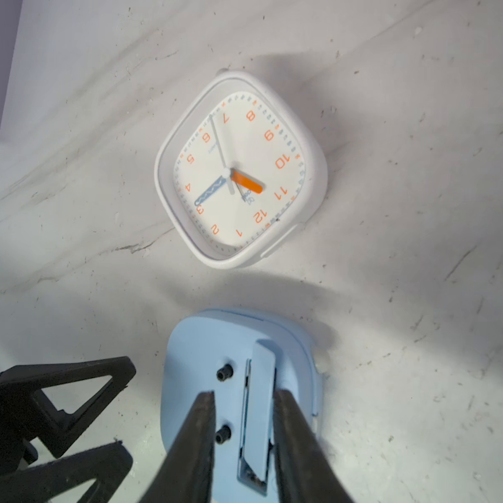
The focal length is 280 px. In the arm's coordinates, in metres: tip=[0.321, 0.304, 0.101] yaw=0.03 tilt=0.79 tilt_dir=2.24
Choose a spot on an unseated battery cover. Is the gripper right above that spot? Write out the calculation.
Unseated battery cover: pixel (263, 371)
Going straight down, the gripper lands at: (293, 372)
Error right in the image ~ -0.015 m
Error up in the image ~ -0.002 m
Image right, in the arm's axes = (cos(yaw), sin(yaw)) = (cos(0.03), sin(0.03)) = (1.000, 0.030)
Image up, in the arm's axes = (-sin(yaw), cos(yaw)) = (-0.030, 1.000)
Move = error right * image right + error up * image up = -0.015 * (1.000, 0.030) + (-0.002) * (-0.030, 1.000) = (-0.015, -0.002) m
New position = tip + move = (0.321, 0.304) + (-0.015, -0.002) = (0.306, 0.302) m
Length of the move = sqrt((-0.015)**2 + (-0.002)**2) = 0.015 m
Lined up (within 0.02 m)? 0.015 < 0.02, so yes
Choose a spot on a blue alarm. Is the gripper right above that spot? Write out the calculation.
Blue alarm: pixel (193, 344)
Going straight down, the gripper lands at: (293, 372)
Error right in the image ~ -0.060 m
Error up in the image ~ 0.007 m
Image right, in the arm's axes = (cos(yaw), sin(yaw)) = (cos(0.03), sin(0.03)) = (1.000, 0.030)
Image up, in the arm's axes = (-sin(yaw), cos(yaw)) = (-0.030, 1.000)
Move = error right * image right + error up * image up = -0.060 * (1.000, 0.030) + 0.007 * (-0.030, 1.000) = (-0.060, 0.005) m
New position = tip + move = (0.321, 0.304) + (-0.060, 0.005) = (0.261, 0.309) m
Length of the move = sqrt((-0.060)**2 + 0.005**2) = 0.060 m
Lined up (within 0.02 m)? 0.060 >= 0.02, so no
